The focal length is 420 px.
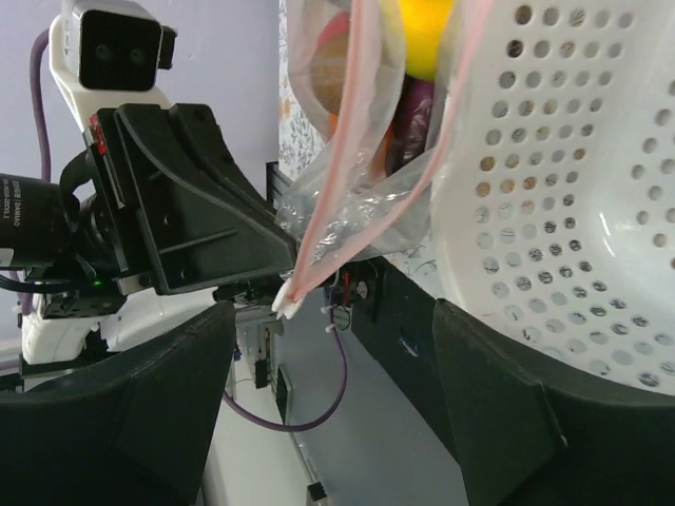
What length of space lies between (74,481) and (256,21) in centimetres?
70.2

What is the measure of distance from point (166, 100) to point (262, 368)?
0.883m

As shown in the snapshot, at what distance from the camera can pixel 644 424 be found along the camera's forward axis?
48 mm

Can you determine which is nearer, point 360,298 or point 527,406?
point 527,406

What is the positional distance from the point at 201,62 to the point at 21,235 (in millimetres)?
485

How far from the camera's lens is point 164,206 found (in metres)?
0.206

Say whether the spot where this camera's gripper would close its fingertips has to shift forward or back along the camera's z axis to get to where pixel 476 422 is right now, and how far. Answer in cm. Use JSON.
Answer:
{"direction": "back", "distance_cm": 4.5}

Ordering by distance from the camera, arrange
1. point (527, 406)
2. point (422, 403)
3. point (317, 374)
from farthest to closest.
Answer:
point (317, 374), point (422, 403), point (527, 406)

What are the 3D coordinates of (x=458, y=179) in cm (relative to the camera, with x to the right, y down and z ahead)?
(5.3, -3.4, 18.1)

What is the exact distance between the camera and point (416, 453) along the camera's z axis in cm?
40.7

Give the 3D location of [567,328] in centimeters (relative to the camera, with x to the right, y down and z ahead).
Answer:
(9.9, 3.0, 17.6)

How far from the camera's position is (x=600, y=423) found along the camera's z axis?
0.055 meters

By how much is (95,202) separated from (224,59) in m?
0.477

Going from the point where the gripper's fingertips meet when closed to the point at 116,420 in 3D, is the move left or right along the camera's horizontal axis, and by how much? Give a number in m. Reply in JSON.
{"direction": "left", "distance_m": 0.036}

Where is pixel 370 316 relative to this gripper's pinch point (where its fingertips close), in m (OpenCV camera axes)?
(0.038, 0.046, 0.307)

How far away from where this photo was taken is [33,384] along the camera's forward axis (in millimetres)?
461

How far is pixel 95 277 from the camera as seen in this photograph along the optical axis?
0.304 m

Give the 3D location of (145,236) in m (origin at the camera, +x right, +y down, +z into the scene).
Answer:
(-0.101, -0.011, 0.215)

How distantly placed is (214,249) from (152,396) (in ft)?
0.414

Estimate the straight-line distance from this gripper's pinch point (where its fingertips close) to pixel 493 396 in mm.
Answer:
68

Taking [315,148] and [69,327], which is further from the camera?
[315,148]

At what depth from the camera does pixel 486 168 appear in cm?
18.4

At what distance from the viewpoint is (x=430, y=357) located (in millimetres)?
364

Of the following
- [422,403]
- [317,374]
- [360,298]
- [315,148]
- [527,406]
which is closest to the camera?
[527,406]

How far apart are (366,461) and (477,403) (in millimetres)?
475

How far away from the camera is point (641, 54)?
0.173 metres

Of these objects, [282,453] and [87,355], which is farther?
[282,453]
